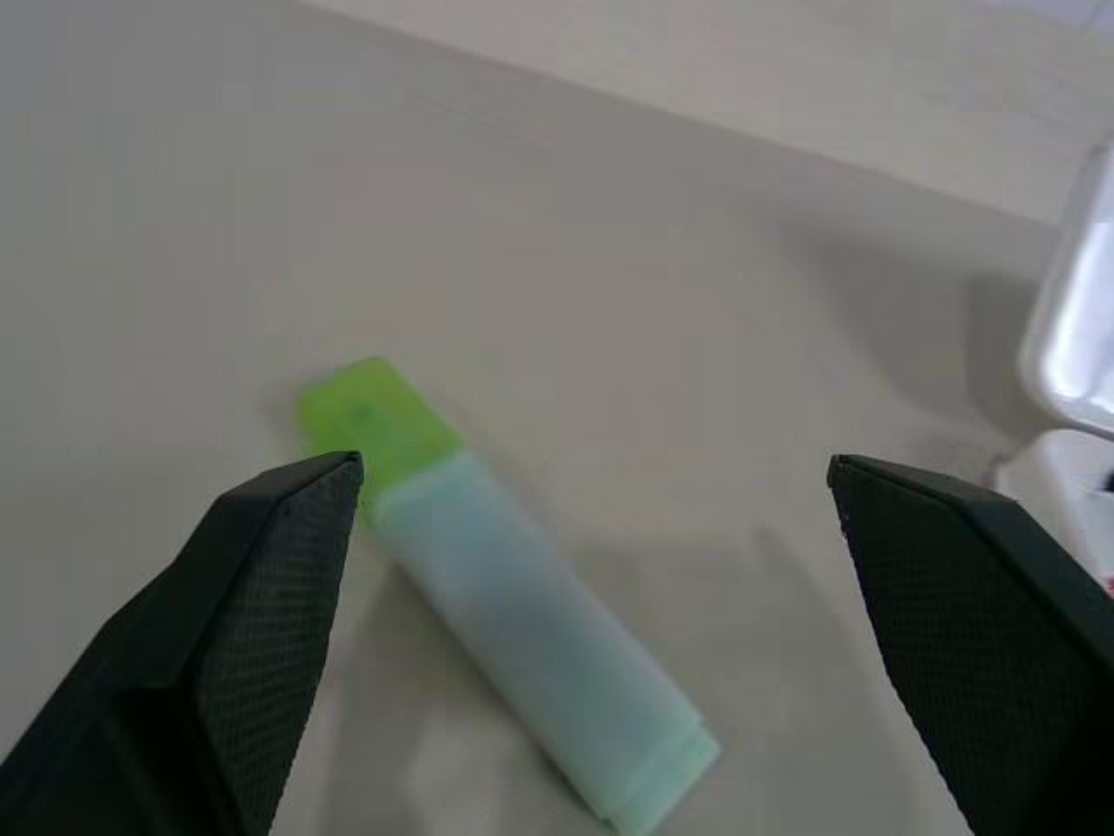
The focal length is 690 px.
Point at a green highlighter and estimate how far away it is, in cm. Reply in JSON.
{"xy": [613, 721], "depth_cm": 10.8}
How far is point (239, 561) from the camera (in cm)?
6.6
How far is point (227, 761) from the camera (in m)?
0.061
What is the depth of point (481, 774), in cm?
10.8
